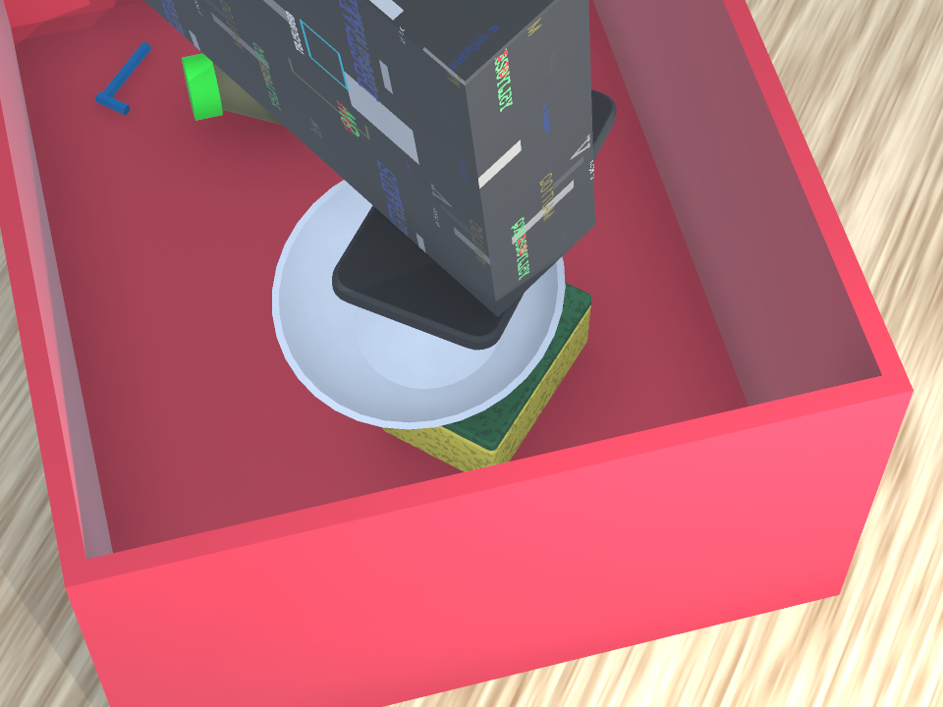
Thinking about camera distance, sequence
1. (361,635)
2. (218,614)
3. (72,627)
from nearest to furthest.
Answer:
(218,614) → (361,635) → (72,627)

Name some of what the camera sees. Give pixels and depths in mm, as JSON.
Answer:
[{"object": "hex key", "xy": [120, 81], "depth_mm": 1016}]

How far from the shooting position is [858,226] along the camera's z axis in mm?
983

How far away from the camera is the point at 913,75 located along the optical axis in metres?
1.03

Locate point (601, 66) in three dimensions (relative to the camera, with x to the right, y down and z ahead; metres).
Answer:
(0.064, -0.140, 1.028)

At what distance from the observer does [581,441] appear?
0.92 meters

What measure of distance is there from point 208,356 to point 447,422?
147 mm

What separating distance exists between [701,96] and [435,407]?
0.17 meters

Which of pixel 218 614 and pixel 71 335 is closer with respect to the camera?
pixel 218 614

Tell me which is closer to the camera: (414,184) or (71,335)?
(414,184)

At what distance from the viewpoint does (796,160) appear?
0.79 meters

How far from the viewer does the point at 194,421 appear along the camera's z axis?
923 millimetres

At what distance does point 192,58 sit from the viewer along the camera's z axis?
38.54 inches

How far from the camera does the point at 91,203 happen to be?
0.98 m

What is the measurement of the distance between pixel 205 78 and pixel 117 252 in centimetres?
9.0

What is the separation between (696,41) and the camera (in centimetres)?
88.2

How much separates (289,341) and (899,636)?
0.28 meters

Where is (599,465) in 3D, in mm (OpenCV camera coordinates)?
(44, 39, 725)
